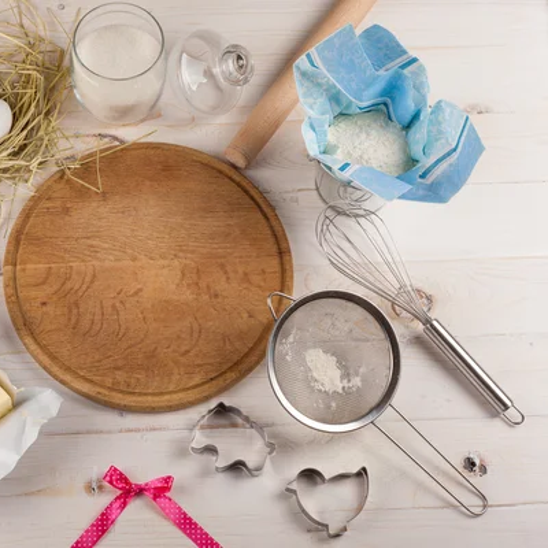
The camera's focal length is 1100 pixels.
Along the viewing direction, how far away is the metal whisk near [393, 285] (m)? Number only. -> 1.117
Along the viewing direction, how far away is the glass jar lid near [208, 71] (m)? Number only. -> 1.125
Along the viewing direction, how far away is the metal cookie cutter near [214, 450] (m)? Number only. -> 1.060
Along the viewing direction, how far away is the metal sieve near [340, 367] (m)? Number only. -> 1.065
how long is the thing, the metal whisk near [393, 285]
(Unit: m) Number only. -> 0.295
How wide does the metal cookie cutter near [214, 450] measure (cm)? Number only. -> 7.7
